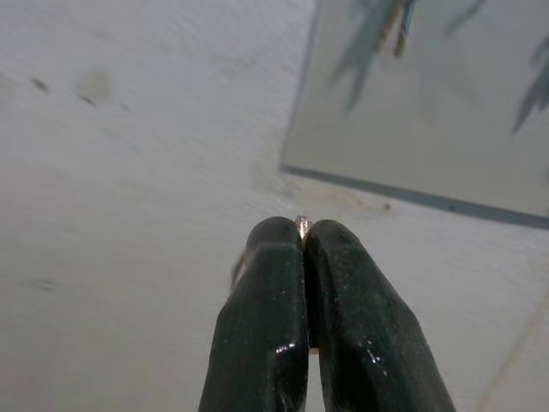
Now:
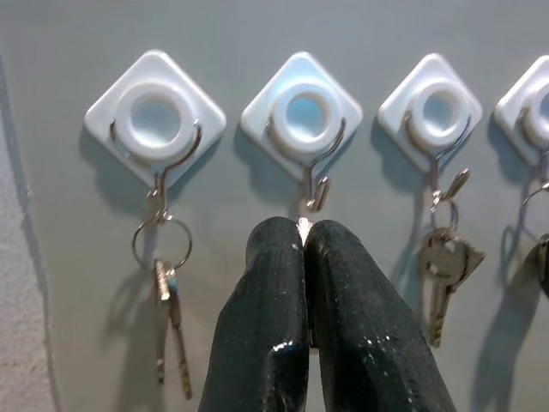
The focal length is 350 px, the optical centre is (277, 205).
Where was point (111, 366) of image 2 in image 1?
[331, 34]
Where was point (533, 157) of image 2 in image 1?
out of view
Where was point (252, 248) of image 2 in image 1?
on the gripper
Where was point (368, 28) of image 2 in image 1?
out of view
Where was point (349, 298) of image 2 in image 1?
on the gripper
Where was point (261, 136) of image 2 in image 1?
out of view
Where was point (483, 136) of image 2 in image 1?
out of view
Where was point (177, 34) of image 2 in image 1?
out of view
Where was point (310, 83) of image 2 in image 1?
out of view
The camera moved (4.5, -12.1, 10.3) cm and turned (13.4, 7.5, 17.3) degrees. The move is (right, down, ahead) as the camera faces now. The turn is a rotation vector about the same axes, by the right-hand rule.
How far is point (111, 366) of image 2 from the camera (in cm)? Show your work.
In image 1: (331, 34)
Lens distortion: small
Corrected for the turn = (331, 34) rotated by (-13.4, -7.5, -17.3) degrees = (246, 125)
Disparity in y = 125 - 366 = -241 px
Pixels from centre = 125 - 205 = -80 px
Depth = (focal length * move down - pixels from centre * move ahead) / disparity = (350 * (-12.1) - (-80) * 10.3) / (-241) = (-4235 - (-824)) / (-241) = -3411 / (-241) = 14.2 cm
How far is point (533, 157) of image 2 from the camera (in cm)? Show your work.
In image 1: out of view, so can't triangulate
Depth by eye: about 17.1 cm
